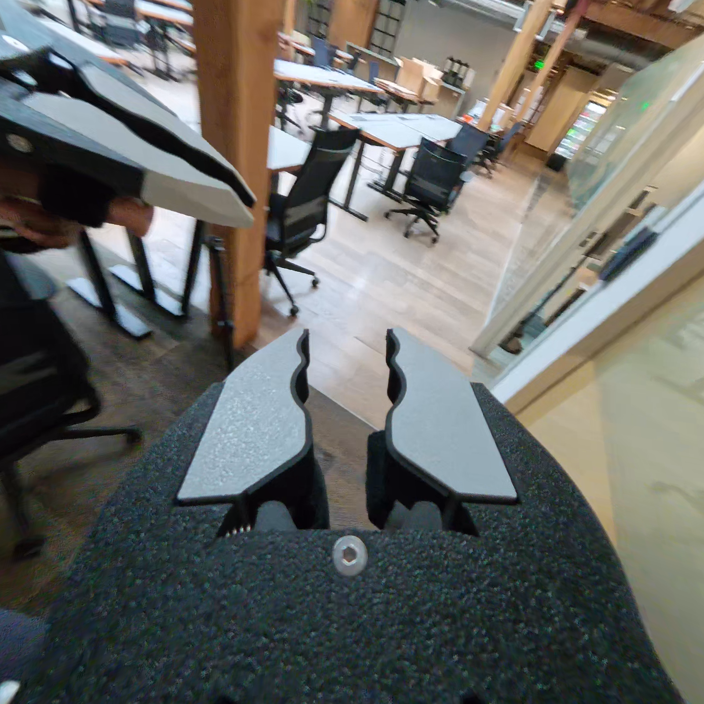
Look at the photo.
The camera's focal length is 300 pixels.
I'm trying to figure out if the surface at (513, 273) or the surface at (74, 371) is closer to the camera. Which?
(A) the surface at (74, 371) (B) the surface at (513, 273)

(A)

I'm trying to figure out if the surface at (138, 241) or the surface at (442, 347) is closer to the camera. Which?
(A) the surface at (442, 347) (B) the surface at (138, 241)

(B)

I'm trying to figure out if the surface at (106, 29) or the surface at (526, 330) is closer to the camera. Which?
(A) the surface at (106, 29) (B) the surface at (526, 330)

(B)

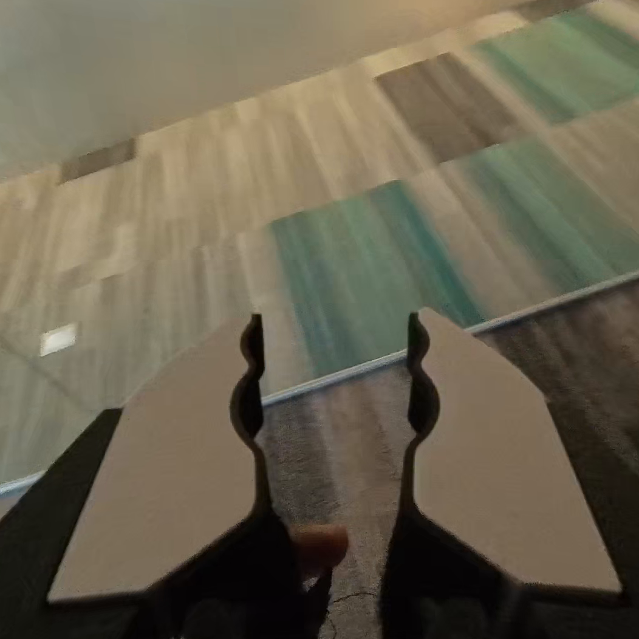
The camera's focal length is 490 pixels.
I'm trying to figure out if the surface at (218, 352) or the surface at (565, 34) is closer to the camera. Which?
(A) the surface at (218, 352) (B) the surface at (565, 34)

(A)

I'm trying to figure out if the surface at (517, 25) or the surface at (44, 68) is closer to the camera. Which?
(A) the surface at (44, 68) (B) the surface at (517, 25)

(A)

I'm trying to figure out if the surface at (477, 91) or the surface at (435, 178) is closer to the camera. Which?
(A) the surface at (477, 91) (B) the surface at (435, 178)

(B)

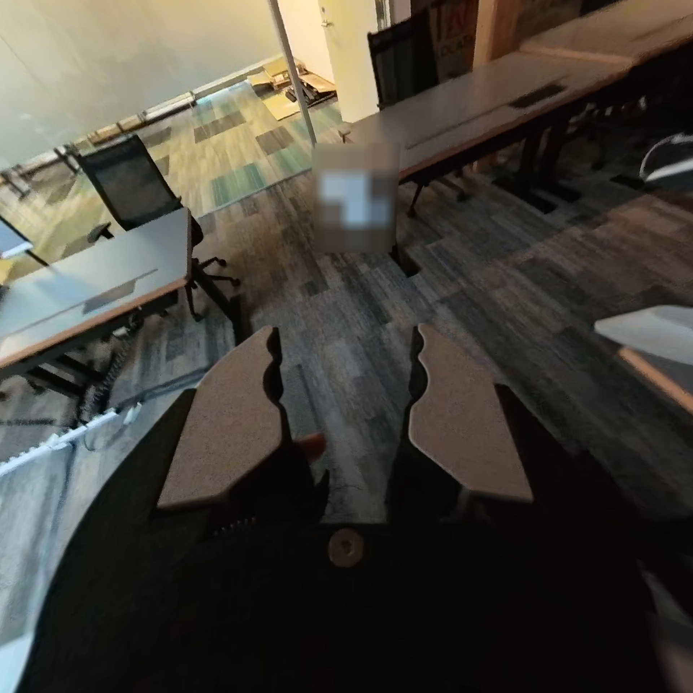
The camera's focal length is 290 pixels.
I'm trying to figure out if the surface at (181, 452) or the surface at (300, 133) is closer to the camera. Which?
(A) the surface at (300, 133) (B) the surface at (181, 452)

(B)

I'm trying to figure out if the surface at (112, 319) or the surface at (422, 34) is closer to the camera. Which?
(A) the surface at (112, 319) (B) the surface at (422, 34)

(A)

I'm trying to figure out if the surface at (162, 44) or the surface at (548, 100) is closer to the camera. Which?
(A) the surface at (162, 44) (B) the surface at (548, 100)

(B)

